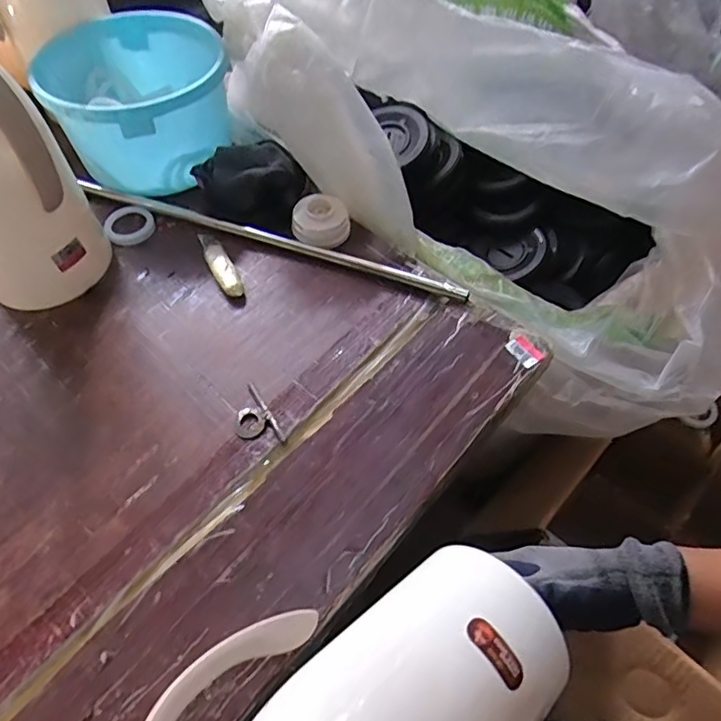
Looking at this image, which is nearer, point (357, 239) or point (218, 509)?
point (218, 509)

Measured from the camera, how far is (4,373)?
0.557 m

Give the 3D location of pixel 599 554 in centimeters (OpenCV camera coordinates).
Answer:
(19.5, 15.9, 44.9)

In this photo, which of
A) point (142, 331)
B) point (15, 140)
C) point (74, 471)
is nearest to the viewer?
point (15, 140)

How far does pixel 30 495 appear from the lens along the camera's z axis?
48.4 cm

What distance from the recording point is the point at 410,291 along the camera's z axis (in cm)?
62.8

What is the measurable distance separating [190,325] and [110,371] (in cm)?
9.2

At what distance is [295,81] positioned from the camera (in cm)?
59.1

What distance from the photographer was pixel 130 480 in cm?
49.1

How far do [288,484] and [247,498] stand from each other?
37 millimetres

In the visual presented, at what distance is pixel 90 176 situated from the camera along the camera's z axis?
2.335ft

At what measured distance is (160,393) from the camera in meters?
0.538

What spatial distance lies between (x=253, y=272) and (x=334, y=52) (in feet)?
1.159

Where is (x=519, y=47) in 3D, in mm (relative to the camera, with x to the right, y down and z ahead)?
(201, -396, 683)

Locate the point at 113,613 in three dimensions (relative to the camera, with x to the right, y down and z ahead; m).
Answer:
(-0.193, 0.198, 0.432)

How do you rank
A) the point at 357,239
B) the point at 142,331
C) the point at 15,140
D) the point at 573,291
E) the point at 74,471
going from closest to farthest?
the point at 15,140 → the point at 74,471 → the point at 142,331 → the point at 357,239 → the point at 573,291

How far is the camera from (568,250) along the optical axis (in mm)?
966

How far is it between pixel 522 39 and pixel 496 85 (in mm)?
98

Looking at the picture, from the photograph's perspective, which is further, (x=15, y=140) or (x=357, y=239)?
(x=357, y=239)

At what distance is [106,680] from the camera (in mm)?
407

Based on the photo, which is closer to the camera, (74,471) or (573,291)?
(74,471)

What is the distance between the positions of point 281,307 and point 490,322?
0.234 meters

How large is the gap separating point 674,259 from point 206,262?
0.587 m
